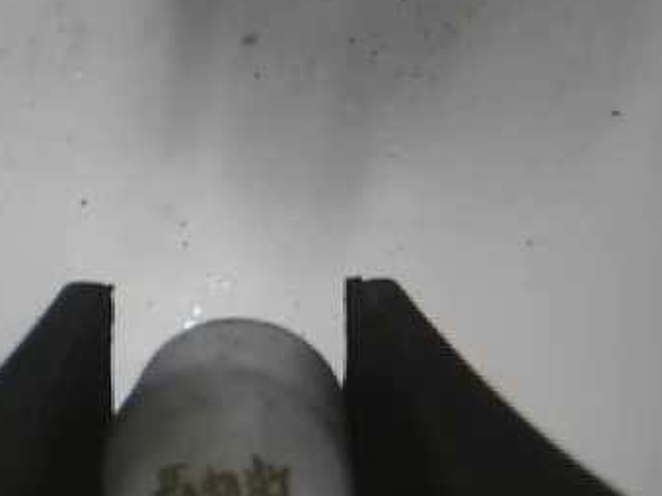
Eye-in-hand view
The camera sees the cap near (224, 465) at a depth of 10.6cm.
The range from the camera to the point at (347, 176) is 15.2cm.
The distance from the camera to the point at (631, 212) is 15.3cm.
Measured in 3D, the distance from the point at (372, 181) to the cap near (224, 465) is 6.0cm.
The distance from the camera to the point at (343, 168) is 15.1cm.
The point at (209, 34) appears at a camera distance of 14.2cm.
